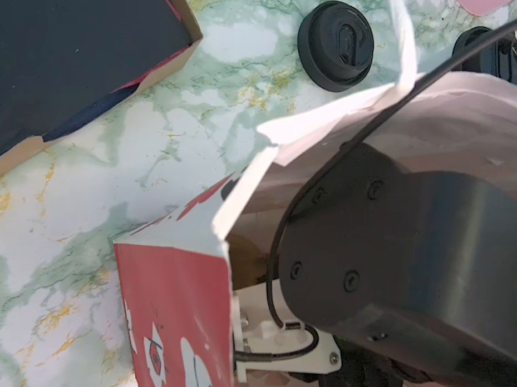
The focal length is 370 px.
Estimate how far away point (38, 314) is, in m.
0.292
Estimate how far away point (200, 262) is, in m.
0.095
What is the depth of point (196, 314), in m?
0.105
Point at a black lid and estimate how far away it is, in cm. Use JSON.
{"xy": [336, 41], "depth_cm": 39.3}
